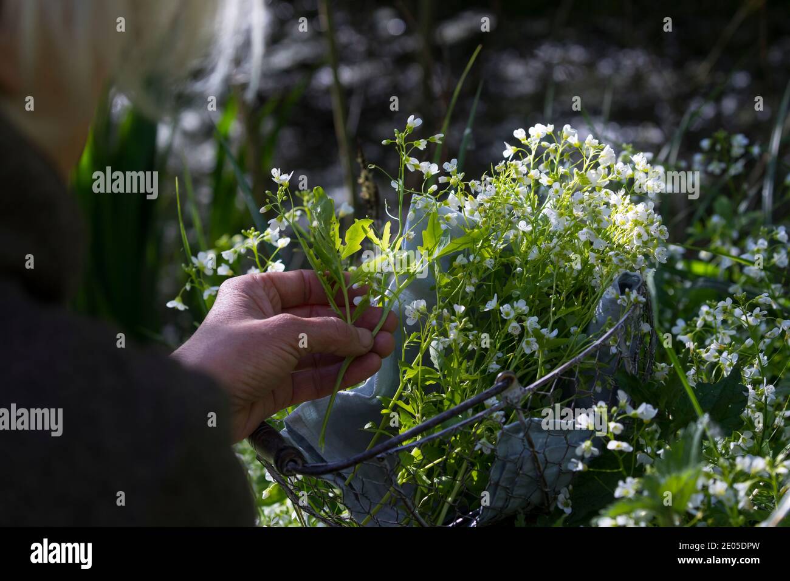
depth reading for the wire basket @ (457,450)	741 millimeters.
